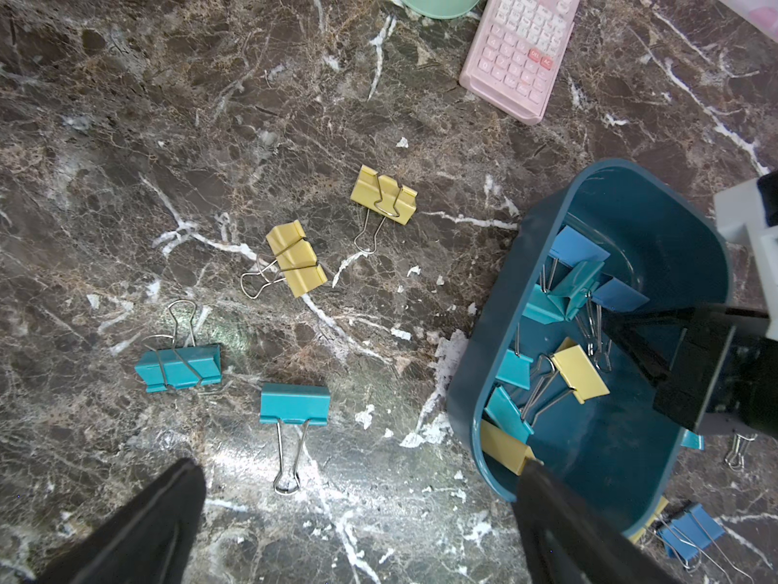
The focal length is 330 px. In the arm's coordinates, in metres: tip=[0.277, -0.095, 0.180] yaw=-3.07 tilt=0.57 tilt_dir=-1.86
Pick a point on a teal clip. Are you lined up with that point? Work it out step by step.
Teal clip: pixel (181, 368)
Going straight down, the gripper lands at: (310, 373)
Gap right in the picture ~ -0.090 m
Gap up in the picture ~ 0.009 m
Picture right, in the arm's axes = (cos(yaw), sin(yaw)) = (cos(-3.07), sin(-3.07)) = (-0.997, -0.072)
Picture up, in the arm's axes = (-sin(yaw), cos(yaw)) = (0.072, -0.997)
Move = gap right * picture right + gap up * picture up = -0.090 * (-0.997, -0.072) + 0.009 * (0.072, -0.997) = (0.090, -0.002) m
Target = tip + move = (0.277, -0.095) + (0.090, -0.002) = (0.367, -0.097) m
Distance to move = sqrt(0.090**2 + (-0.002)**2) = 0.090 m
Lined up (within 0.02 m)? 0.090 >= 0.02, so no
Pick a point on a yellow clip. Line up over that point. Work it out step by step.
Yellow clip: pixel (502, 447)
Going straight down, the gripper lands at: (310, 373)
Gap right in the picture ~ 0.140 m
Gap up in the picture ~ -0.051 m
Picture right, in the arm's axes = (cos(yaw), sin(yaw)) = (cos(-3.07), sin(-3.07)) = (-0.997, -0.072)
Picture up, in the arm's axes = (-sin(yaw), cos(yaw)) = (0.072, -0.997)
Move = gap right * picture right + gap up * picture up = 0.140 * (-0.997, -0.072) + (-0.051) * (0.072, -0.997) = (-0.143, 0.041) m
Target = tip + move = (0.277, -0.095) + (-0.143, 0.041) = (0.134, -0.054) m
Distance to move = sqrt((-0.143)**2 + 0.041**2) = 0.149 m
Lined up already (within 0.02 m)? 0.149 >= 0.02, so no
